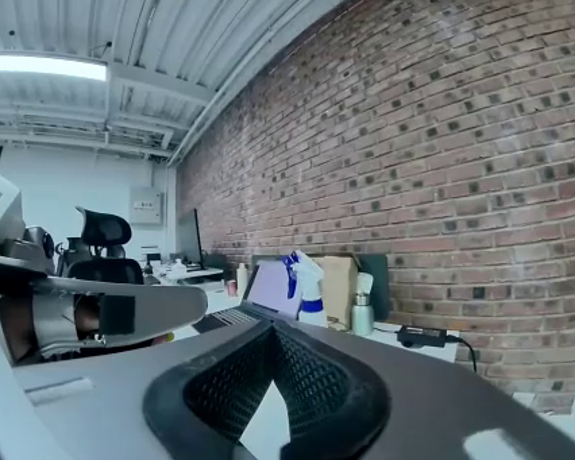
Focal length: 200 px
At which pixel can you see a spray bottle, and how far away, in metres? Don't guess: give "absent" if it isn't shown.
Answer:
<308, 283>, 0.29 meters
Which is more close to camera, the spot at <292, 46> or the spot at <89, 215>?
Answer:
The spot at <89, 215>
